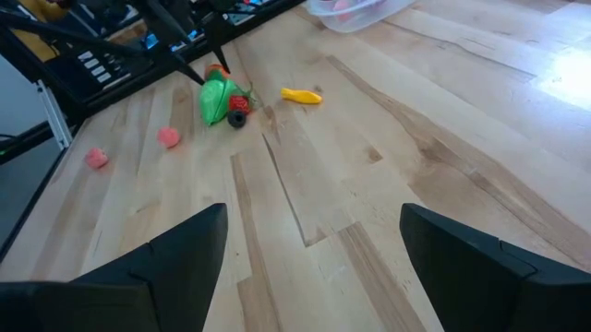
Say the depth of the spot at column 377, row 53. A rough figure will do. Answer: about 377 mm
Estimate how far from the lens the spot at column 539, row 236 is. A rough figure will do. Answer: about 168 mm
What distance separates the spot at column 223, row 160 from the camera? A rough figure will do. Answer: about 344 mm
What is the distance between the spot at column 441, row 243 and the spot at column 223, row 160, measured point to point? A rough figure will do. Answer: about 287 mm
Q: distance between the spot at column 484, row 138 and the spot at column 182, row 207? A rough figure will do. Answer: about 282 mm
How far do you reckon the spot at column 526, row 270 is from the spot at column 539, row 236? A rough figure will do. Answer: about 138 mm
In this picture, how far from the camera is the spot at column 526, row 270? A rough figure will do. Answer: about 64 mm
